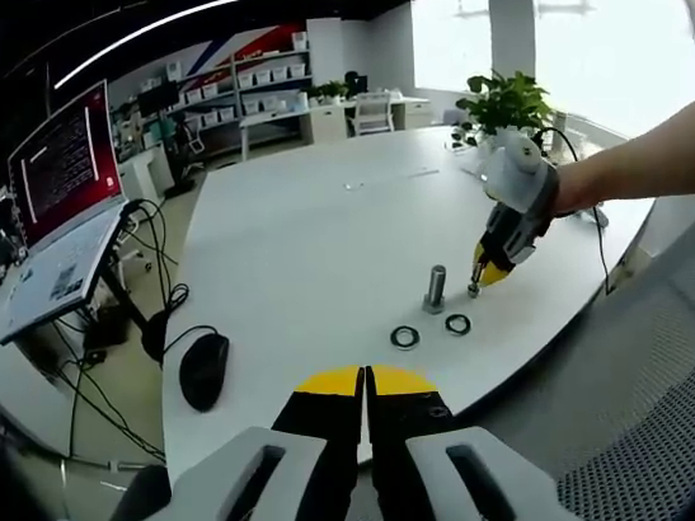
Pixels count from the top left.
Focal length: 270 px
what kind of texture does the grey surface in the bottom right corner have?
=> a mesh of tiny holes
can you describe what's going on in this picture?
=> someone is reaching over a big white table with a yellow-tipped gripper, working near some small metal hardware. another gripper points in from the bottom of the view. behind the table there's an office space with shelves, a desk and bright windows.
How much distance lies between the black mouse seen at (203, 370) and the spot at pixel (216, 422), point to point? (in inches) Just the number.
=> 2.6
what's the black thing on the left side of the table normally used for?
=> it's used to move the pointer and click on things on a computer.
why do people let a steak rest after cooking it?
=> resting helps the meat hold on to its juices when you cut it.
